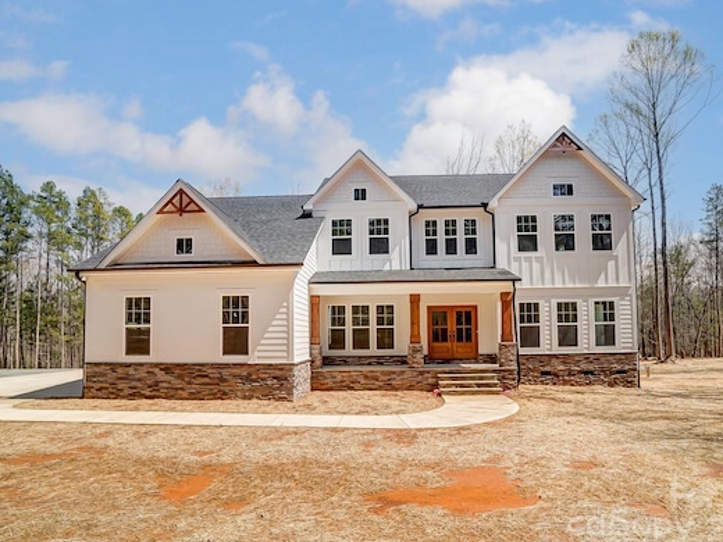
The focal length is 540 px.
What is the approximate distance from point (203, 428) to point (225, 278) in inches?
210

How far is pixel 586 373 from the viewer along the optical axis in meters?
18.2

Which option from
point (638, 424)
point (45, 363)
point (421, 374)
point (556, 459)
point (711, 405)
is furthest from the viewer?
point (45, 363)

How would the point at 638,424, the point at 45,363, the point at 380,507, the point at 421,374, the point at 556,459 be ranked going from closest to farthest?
the point at 380,507
the point at 556,459
the point at 638,424
the point at 421,374
the point at 45,363

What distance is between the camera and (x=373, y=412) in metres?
13.4

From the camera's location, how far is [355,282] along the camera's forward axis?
678 inches

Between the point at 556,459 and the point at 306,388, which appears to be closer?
the point at 556,459

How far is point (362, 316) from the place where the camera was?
19039 mm

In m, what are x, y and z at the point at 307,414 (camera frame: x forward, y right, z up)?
(13.13, -1.30, -3.50)

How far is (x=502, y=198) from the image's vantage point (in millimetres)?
18739

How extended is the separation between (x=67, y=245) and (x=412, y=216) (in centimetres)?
2855

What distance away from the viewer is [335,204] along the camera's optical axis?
754 inches

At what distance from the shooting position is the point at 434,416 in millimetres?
12703

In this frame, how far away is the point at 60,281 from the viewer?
3775cm

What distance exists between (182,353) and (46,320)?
26.4 meters

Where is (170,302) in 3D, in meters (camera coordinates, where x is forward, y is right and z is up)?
(16.01, -5.65, -0.92)

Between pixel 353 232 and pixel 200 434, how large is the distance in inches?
388

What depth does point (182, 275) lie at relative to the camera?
52.4 ft

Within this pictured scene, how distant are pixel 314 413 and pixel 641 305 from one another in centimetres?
3457

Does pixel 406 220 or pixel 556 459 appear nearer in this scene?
pixel 556 459

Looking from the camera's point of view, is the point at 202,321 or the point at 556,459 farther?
the point at 202,321

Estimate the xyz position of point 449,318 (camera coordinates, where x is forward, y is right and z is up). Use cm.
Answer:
(1901, 313, -169)

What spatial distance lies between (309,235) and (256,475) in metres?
10.5
